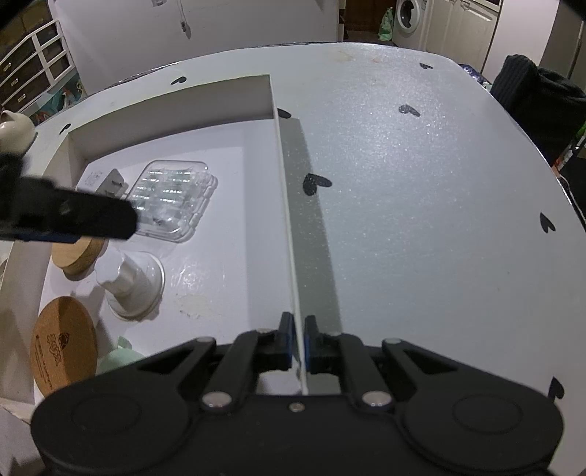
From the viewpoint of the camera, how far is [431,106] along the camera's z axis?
285mm

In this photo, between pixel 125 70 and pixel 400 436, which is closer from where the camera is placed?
pixel 400 436

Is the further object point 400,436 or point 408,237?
point 408,237

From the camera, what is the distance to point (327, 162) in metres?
0.232

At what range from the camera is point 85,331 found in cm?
15.4

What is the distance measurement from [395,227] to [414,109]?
7.44 inches

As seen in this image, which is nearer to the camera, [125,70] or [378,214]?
[378,214]

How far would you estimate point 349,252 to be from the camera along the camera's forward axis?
0.622 ft

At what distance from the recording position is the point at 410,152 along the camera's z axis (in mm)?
239

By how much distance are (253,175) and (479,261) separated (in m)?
0.200

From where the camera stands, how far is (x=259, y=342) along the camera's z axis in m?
0.090

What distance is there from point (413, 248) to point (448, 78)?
1.190 feet

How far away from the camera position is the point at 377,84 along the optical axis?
1.006 ft

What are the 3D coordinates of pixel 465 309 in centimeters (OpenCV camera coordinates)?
(11.8, 3.9, 16.5)

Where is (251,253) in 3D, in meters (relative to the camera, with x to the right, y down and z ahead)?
(-0.034, -0.001, 0.191)

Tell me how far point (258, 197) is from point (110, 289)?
0.133 m

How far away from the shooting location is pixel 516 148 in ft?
0.830

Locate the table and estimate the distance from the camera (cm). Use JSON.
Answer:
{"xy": [421, 183], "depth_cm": 22.0}
